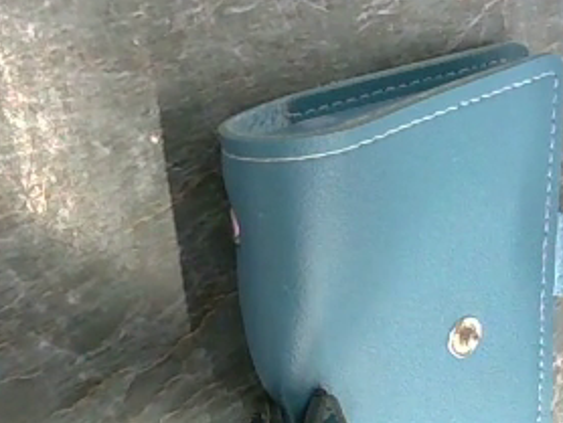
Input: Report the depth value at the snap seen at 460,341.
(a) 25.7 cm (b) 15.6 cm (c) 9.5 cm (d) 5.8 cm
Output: (b)
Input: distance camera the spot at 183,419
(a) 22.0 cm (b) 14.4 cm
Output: (b)
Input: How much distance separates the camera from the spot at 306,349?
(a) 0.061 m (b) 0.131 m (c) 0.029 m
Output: (b)
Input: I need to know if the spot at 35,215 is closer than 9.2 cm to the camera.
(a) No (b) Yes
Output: (a)
